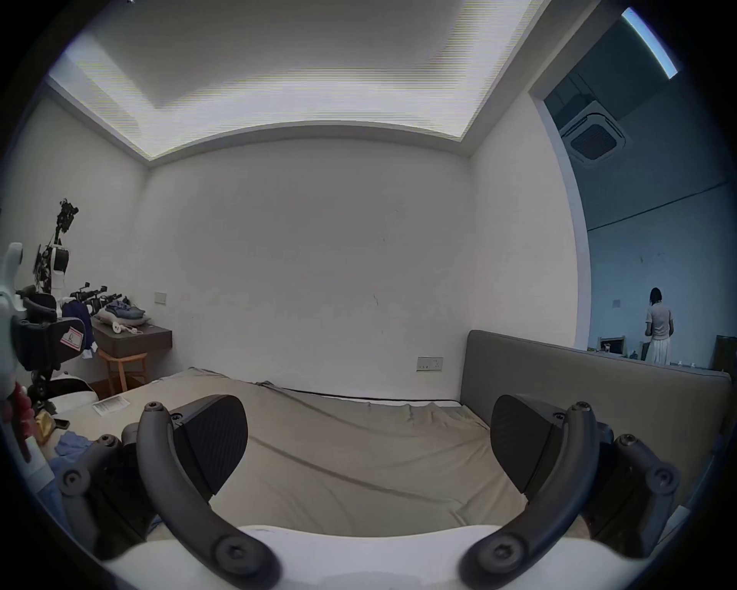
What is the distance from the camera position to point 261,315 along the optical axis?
1347 mm

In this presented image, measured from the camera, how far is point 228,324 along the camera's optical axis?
1334mm

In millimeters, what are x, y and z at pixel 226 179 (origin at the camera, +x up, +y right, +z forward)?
(953, -1169, 1384)

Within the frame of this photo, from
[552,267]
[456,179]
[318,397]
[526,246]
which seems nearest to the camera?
[552,267]

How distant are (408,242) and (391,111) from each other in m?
1.022

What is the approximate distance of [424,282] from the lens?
1.396 meters

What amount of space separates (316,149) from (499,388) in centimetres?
198.4

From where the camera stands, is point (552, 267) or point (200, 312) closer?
point (552, 267)

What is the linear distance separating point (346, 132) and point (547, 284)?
5.437ft

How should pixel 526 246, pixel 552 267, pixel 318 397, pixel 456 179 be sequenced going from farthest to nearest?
pixel 456 179 > pixel 318 397 > pixel 526 246 > pixel 552 267

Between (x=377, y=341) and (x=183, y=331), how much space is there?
60.14 inches

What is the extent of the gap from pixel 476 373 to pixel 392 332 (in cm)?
59.4

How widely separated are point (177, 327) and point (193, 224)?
84.7 centimetres

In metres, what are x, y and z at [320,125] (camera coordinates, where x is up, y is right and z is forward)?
(1.276, -0.360, 1.287)

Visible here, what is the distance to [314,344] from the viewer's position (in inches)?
53.25

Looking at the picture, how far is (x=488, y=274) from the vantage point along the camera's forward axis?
1.264 metres

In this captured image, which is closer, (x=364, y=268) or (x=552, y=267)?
(x=552, y=267)

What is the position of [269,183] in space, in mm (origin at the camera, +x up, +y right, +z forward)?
(845, -742, 1395)

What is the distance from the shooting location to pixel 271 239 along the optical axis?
1375mm

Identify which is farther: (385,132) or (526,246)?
(385,132)

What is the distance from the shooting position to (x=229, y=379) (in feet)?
4.150

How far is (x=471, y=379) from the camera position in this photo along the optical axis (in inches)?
48.01

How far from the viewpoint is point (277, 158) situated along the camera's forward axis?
1.408 meters
